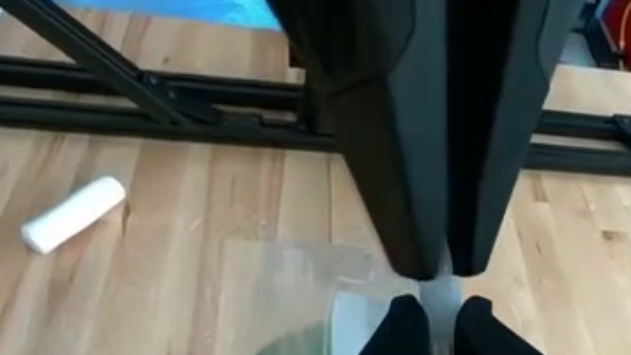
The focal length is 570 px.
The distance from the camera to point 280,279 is 46.4 centimeters.
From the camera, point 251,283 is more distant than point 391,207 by 36.6 centimeters.
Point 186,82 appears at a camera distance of 58.0 centimeters.
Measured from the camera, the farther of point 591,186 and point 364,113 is point 591,186.
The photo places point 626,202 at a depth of 55.9 centimeters.
